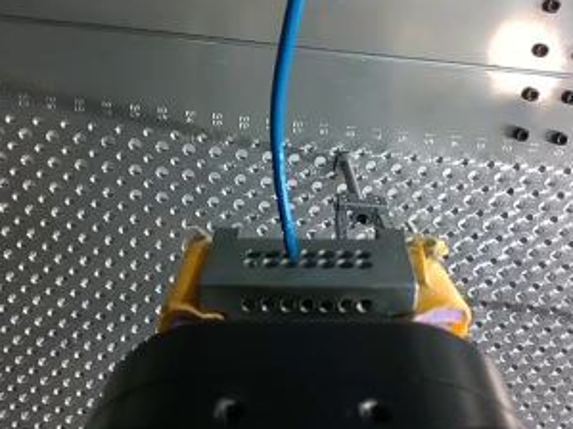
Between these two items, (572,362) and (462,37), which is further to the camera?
(572,362)

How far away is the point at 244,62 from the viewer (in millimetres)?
436

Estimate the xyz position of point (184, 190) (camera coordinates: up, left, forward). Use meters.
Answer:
(0.019, 0.082, 0.474)

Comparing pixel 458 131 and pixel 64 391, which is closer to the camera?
pixel 458 131

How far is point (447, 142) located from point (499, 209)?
73 millimetres

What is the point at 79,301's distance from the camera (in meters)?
0.52

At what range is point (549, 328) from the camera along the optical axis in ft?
1.65

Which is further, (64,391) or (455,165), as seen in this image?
(64,391)

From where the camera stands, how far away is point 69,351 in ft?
1.76

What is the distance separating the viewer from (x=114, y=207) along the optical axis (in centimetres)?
48.1

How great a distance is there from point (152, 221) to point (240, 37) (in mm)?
165

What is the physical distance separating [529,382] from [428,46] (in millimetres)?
320

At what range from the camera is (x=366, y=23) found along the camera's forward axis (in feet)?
1.39

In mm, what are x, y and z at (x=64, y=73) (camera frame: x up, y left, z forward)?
(105, 166, 444)

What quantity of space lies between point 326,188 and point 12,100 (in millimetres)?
251

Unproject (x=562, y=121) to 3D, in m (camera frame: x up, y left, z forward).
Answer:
(0.071, -0.212, 0.439)

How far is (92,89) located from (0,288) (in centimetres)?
20.0

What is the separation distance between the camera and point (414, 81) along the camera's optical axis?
0.43 m

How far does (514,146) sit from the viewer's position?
0.45 metres

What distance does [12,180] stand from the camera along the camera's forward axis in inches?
18.88

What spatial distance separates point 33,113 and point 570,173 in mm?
422
